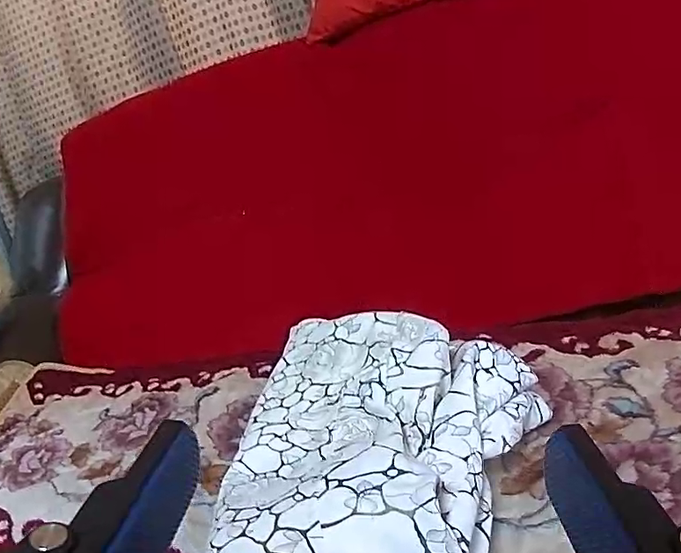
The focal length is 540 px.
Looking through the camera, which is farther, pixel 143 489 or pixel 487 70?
pixel 487 70

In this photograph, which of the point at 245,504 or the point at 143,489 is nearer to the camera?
the point at 143,489

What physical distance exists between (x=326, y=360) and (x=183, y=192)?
564mm

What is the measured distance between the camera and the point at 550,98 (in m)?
0.729

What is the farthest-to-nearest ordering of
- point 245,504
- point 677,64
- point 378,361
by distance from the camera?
point 677,64 → point 378,361 → point 245,504

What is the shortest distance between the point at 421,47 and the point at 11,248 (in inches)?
46.99

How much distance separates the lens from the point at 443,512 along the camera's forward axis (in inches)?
12.75

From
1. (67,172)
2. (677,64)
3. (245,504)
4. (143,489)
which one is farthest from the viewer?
(67,172)

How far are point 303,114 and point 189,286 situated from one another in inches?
14.01

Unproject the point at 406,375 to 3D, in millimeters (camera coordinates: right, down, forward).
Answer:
(56, 86, 458)

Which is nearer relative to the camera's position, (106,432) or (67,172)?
(106,432)

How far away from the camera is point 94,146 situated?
1.082 metres

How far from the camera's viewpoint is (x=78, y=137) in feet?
3.642

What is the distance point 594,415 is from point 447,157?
45.1 cm

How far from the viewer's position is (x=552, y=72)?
0.729 metres

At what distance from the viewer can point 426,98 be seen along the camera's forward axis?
2.657 feet

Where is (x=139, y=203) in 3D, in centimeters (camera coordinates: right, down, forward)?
(-39.5, -14.3, 100.5)

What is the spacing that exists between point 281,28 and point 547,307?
0.823 m

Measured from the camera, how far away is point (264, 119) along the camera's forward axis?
3.025 feet

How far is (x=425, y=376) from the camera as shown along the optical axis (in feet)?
1.485

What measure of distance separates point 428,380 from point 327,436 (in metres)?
0.098

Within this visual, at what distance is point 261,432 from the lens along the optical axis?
49.9 centimetres

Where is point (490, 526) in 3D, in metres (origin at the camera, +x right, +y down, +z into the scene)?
(0.111, 0.187, 0.363)
